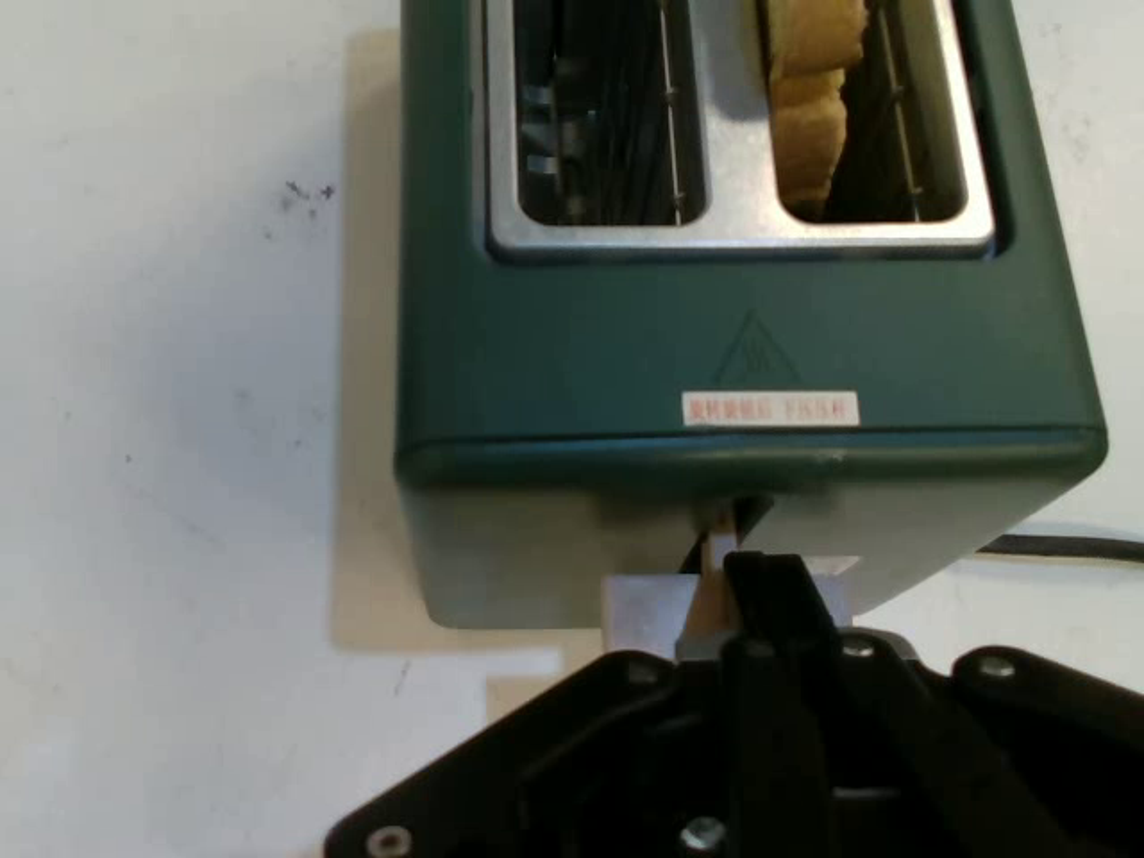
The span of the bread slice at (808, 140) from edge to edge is 13 mm.
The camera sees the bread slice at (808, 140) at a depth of 207 mm.
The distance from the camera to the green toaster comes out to 188 mm.
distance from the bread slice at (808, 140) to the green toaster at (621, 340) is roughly 57 mm
